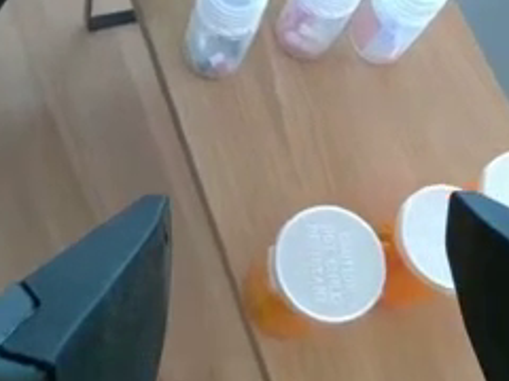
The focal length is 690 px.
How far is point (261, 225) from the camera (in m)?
0.339
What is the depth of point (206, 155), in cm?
34.8
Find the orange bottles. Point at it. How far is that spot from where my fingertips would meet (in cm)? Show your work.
Where the fingertips would meet: pixel (322, 217), depth ≈ 10.9 cm
Orange bottles: pixel (327, 269), depth ≈ 26.7 cm
Ahead = object depth - fingertip depth = 26.7 - 10.9 = 15.8 cm
Right of the fingertips ≈ 1.7 cm
Down from the fingertips ≈ 4.7 cm
Straight-line distance = √(ahead² + right² + down²) = √(15.8² + 1.7² + 4.7²) = 16.6 cm
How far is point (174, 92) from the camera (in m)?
0.359
